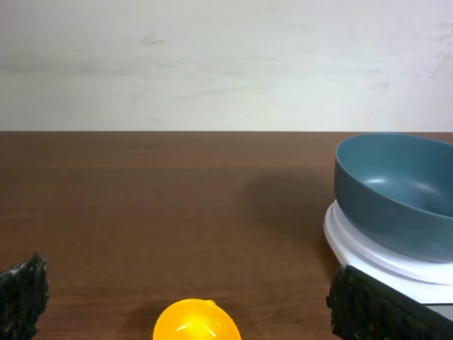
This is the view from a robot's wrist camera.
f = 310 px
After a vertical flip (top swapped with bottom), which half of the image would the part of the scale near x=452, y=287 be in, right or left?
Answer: Right
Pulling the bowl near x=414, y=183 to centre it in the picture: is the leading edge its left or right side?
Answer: Left
